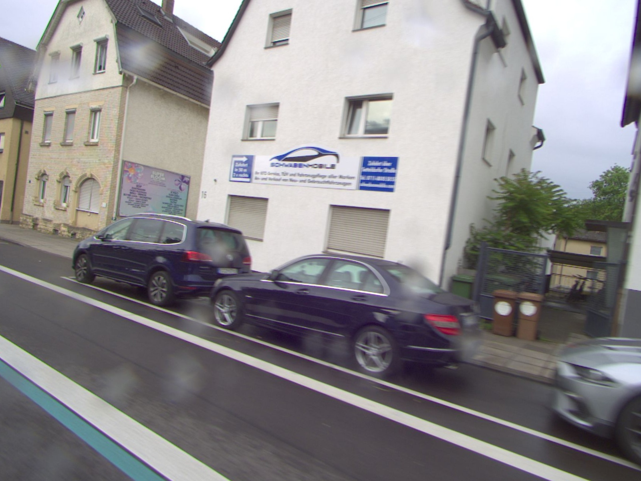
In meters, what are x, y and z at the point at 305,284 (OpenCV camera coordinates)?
(-0.21, 0.61, 5.68)

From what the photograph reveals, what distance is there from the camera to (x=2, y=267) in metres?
10.6

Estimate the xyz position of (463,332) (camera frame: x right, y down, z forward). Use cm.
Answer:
(172, 107, 464)

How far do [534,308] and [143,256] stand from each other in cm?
800

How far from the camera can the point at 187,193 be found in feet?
72.8

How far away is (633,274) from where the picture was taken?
23.6 feet

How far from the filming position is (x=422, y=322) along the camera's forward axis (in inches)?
184

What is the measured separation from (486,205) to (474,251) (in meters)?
1.56

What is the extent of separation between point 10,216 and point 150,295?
2606cm

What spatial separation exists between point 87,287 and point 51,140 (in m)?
18.5

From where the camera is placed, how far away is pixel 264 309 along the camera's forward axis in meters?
6.21

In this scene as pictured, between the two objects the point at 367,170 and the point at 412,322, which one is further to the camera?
the point at 367,170

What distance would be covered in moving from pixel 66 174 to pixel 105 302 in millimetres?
17708

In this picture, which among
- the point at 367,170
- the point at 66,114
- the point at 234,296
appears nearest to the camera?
the point at 234,296

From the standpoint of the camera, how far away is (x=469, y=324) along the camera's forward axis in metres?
4.90

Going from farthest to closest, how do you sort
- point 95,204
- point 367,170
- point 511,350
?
point 95,204 → point 367,170 → point 511,350

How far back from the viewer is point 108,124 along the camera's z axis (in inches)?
769

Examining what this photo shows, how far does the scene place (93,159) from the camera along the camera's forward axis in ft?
66.2

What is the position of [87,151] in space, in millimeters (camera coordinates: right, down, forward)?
(-11669, -4261, 20612)

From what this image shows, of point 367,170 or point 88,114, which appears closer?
point 367,170

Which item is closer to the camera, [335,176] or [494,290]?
[494,290]

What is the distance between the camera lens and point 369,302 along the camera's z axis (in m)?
5.05

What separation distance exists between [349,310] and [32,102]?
31.6 meters
